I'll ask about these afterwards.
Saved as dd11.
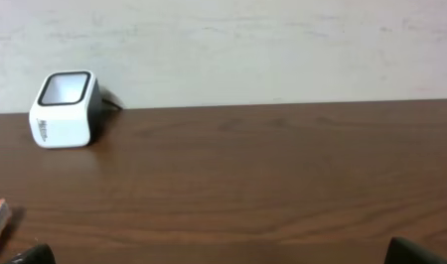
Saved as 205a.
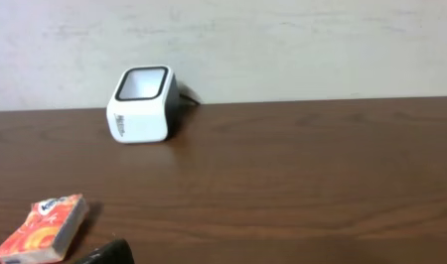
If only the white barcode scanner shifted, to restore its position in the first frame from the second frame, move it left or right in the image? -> left
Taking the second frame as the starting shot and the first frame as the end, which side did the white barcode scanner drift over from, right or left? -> right
